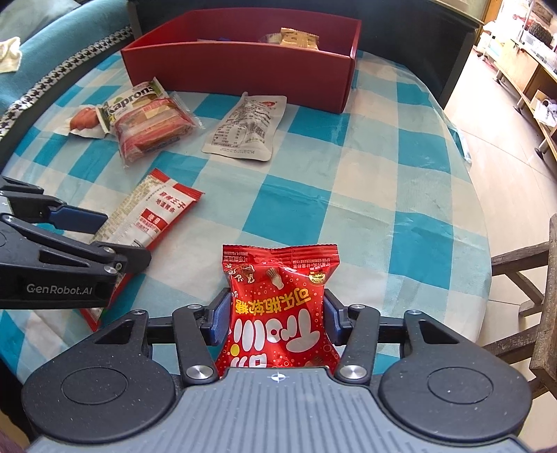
**Question:** Is the gap between the camera and the spot at pixel <107, 293> smaller than 3 inches?
1: Yes 2: No
**Answer:** 2

**Question:** For the spot at pixel <230, 103> and the spot at pixel <404, 196>, how much farther from the camera is the first?
1: 11 inches 2: 1 inch 3: 2 inches 4: 5 inches
**Answer:** 3

**Question:** Depth reading at the spot at pixel <358, 280>?
1: 4 inches 2: 7 inches 3: 2 inches 4: 3 inches
**Answer:** 2

